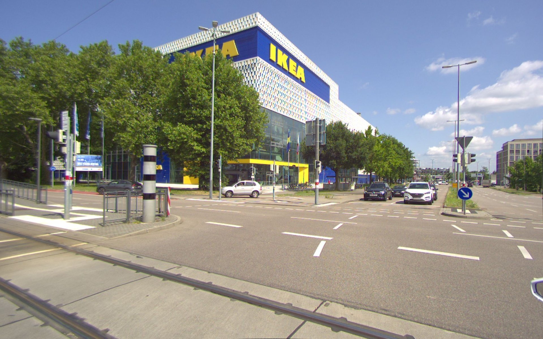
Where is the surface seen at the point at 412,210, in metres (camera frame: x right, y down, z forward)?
(7.14, 1.94, 14.27)

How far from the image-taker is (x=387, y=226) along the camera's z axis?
30.0ft

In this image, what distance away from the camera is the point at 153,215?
1016 centimetres

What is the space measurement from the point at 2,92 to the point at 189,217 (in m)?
37.2

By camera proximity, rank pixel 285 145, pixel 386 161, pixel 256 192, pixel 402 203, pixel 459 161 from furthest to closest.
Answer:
pixel 386 161, pixel 285 145, pixel 256 192, pixel 402 203, pixel 459 161

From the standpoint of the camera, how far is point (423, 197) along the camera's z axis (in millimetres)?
20099

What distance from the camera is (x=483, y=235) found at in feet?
25.5

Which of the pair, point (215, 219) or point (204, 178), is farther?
point (204, 178)

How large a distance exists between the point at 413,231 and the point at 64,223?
10.4 m

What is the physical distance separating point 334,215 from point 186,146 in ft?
78.7

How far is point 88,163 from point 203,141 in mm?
17953

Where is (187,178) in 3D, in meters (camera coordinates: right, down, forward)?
(-19.10, 1.57, 62.11)

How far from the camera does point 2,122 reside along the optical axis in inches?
1465

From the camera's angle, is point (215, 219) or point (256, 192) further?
point (256, 192)

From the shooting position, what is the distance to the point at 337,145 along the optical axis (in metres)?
39.8

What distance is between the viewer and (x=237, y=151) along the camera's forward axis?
36.9 meters

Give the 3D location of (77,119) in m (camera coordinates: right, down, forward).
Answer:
(-30.49, -7.71, 43.34)

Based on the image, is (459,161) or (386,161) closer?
(459,161)

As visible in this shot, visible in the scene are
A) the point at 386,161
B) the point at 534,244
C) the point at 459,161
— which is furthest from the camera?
the point at 386,161

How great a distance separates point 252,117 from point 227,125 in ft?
22.5

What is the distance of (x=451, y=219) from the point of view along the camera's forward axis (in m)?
11.1

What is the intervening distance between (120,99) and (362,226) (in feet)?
113

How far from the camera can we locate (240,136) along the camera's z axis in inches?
1347
